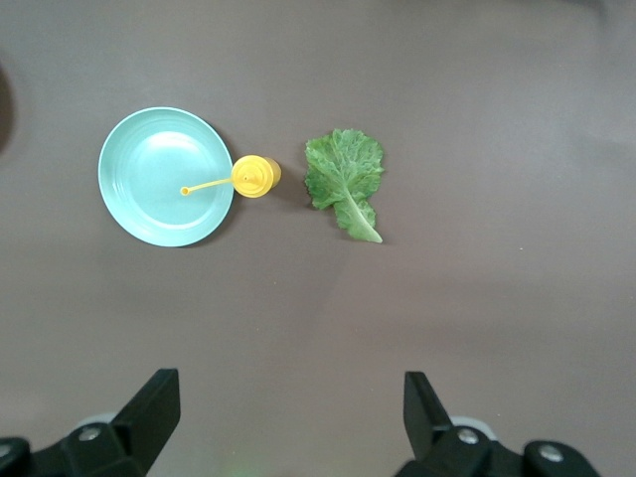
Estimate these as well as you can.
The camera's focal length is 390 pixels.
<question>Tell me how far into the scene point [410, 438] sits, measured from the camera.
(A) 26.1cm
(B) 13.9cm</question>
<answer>(B)</answer>
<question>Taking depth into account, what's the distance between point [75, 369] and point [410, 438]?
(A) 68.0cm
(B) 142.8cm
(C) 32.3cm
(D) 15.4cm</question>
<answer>(A)</answer>
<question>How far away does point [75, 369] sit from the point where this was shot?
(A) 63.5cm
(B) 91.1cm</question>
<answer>(A)</answer>
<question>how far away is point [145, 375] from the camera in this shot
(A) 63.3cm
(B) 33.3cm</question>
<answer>(A)</answer>
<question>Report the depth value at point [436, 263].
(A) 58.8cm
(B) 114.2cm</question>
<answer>(A)</answer>
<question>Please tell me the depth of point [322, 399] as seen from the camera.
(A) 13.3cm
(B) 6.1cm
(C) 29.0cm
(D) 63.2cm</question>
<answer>(D)</answer>
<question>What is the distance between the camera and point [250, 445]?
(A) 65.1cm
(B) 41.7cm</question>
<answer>(A)</answer>
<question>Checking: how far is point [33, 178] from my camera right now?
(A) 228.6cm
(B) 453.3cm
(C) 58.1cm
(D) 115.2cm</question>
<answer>(C)</answer>
